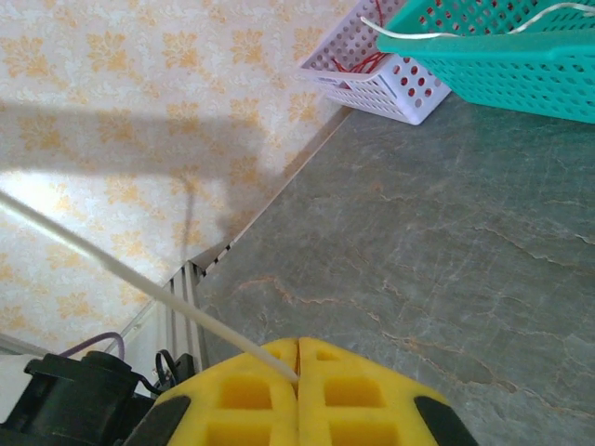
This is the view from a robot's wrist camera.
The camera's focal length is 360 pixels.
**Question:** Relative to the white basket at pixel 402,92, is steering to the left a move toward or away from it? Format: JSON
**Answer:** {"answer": "away from"}

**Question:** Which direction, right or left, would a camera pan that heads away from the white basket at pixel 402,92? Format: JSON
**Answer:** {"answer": "left"}

